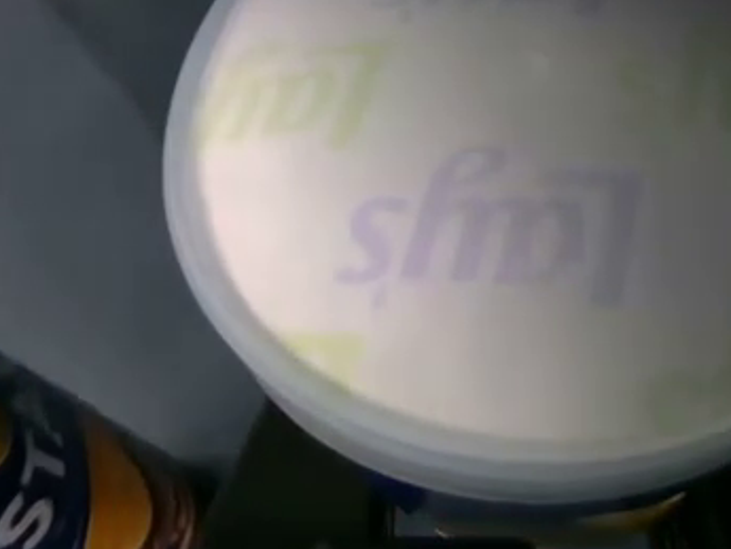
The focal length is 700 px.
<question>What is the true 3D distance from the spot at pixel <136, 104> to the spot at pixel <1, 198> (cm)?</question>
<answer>8.3 cm</answer>
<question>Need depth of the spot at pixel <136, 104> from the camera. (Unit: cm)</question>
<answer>40.2 cm</answer>
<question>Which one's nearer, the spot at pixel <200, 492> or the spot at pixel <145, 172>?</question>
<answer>the spot at pixel <200, 492></answer>
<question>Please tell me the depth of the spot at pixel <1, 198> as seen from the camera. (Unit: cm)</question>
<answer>37.8 cm</answer>
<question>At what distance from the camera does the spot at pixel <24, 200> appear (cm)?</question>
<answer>37.5 cm</answer>
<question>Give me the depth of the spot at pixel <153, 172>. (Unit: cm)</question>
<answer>37.4 cm</answer>
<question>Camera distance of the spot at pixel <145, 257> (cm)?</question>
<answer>34.5 cm</answer>
